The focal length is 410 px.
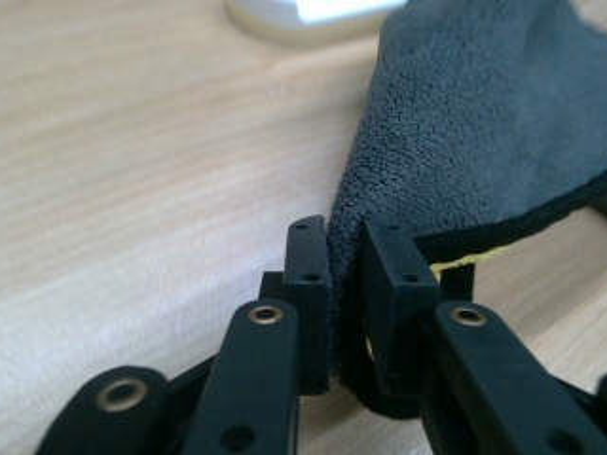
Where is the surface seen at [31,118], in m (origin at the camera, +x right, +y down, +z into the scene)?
(-0.111, -0.044, 0.166)

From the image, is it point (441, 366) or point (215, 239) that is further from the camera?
point (215, 239)

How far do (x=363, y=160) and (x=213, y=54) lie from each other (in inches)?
4.93

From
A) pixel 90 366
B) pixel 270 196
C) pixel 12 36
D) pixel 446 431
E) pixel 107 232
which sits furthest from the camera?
pixel 12 36

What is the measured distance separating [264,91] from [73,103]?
8.4 centimetres

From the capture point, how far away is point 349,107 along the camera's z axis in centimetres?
20.4

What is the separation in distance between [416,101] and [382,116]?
0.01 m

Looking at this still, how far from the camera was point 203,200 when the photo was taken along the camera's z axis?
157mm

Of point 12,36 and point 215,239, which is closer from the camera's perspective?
point 215,239

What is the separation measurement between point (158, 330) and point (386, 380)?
78 mm

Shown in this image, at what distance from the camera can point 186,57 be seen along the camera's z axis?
205 mm

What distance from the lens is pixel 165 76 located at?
19.4cm

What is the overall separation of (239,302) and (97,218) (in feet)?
0.20

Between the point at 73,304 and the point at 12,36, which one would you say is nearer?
the point at 73,304

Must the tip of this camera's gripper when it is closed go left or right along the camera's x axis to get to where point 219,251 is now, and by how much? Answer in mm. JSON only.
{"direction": "left", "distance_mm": 40}

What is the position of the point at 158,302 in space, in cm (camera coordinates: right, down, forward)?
(-4.7, 2.4, 13.2)

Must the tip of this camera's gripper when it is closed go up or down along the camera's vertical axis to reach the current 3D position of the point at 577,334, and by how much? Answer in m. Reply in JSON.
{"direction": "down", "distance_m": 0.032}

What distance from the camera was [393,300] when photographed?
0.07m

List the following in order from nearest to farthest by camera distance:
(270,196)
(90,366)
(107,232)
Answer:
(90,366) < (107,232) < (270,196)

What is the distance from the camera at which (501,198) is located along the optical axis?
0.13 metres

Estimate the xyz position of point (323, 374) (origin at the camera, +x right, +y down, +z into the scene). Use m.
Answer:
(0.004, 0.028, 0.080)

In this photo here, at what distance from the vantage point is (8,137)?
0.522 ft

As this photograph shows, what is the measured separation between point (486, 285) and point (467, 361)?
0.360ft

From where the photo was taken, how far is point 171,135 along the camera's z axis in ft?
0.57

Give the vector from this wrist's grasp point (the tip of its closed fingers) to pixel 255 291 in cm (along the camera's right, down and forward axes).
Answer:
(-2.6, 1.4, 2.7)

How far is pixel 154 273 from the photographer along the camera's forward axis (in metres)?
0.14

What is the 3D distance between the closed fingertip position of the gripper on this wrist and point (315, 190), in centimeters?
6.1
